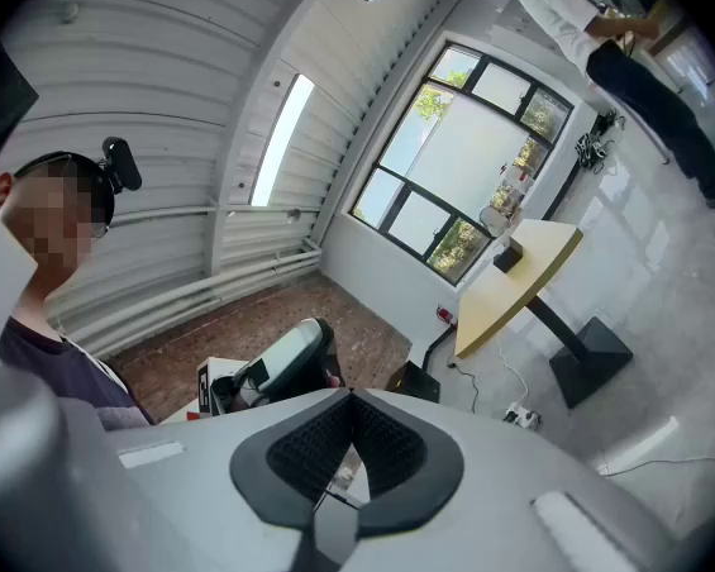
> What distance separates pixel 352,296 from the camera (feet)? Digits only.
10.7
> Work out whether pixel 401,229 or the box at 506,256 is the more distant one.
pixel 401,229
> Estimate how far from the lens pixel 220,301 is. (Unit: feet) Digits only.
5.8
> Calculate the distance from the box at 506,256 to pixel 368,196. (Unit: feet) Digits only.
8.9
> So how far is pixel 352,296 from pixel 276,389 (feet)? Digits only.
10.2
> Pixel 220,301 is how far from pixel 192,365 (feet)? Digits only.
2.4
